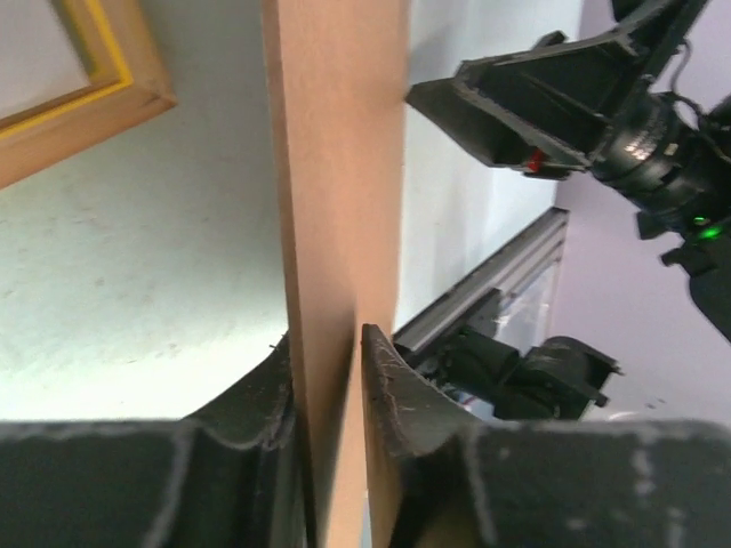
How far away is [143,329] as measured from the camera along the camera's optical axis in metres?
0.238

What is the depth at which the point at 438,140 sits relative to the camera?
39.2cm

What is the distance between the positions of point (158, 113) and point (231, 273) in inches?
3.92

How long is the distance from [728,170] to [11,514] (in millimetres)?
369

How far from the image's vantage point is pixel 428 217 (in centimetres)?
41.6

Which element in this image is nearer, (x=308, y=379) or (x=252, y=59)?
(x=308, y=379)

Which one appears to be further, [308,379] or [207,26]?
[207,26]

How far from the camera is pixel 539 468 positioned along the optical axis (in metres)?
0.033

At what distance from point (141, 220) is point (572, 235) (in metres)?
0.637

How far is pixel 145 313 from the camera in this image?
9.29 inches

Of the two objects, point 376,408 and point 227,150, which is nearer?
point 376,408

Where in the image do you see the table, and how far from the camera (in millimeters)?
(90, 285), 211 millimeters

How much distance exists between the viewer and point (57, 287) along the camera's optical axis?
0.657 feet

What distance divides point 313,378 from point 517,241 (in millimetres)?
540

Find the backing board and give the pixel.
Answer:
(335, 171)

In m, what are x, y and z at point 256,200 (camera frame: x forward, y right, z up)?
(0.268, -0.060, 0.040)

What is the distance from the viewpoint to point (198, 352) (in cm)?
26.8

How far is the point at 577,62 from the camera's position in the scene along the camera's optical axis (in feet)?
0.808

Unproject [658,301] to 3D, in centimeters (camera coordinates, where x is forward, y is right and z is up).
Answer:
(68.0, 39.9, -3.8)
